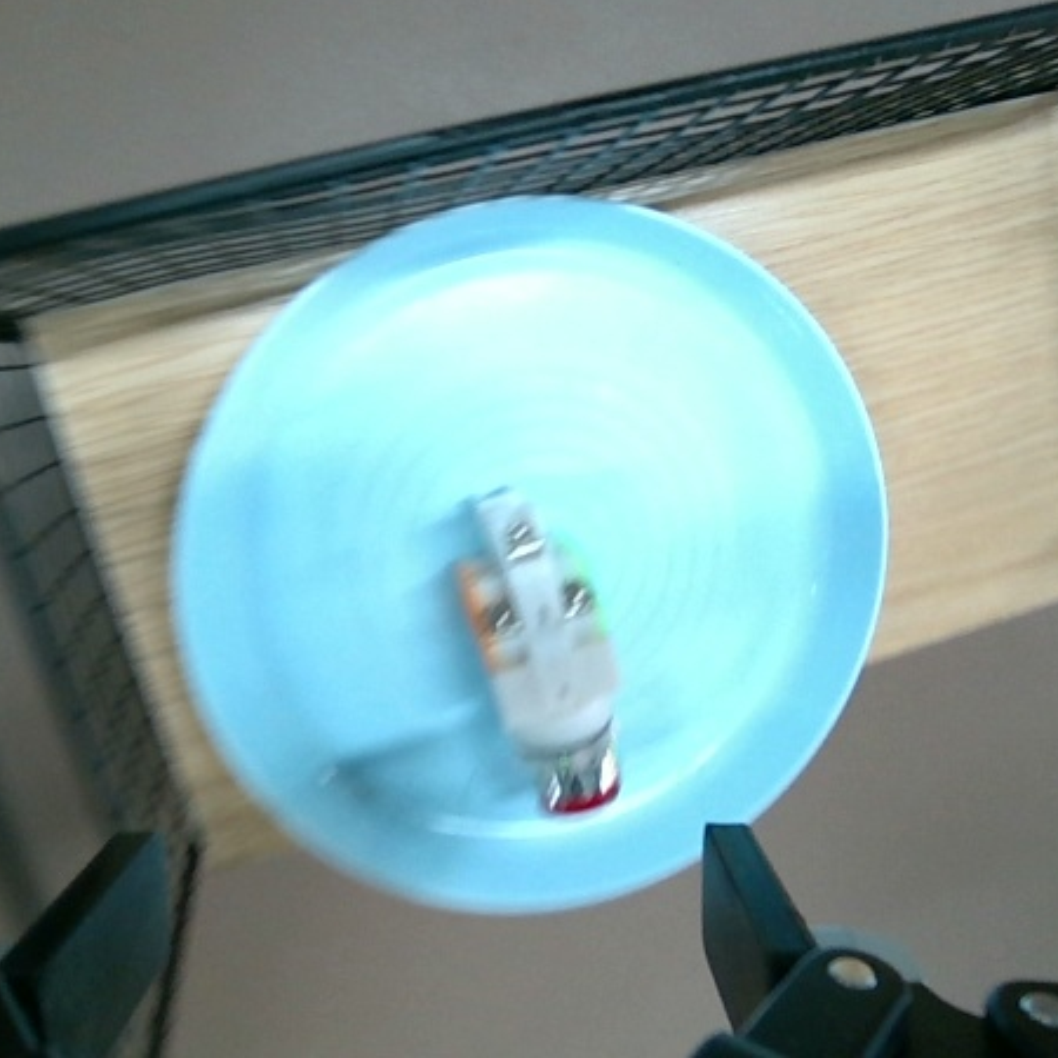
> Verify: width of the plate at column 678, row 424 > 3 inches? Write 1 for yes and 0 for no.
1
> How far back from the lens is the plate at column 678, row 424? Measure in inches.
10 inches.
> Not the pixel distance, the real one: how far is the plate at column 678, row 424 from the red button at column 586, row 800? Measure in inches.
I'd say 4 inches.
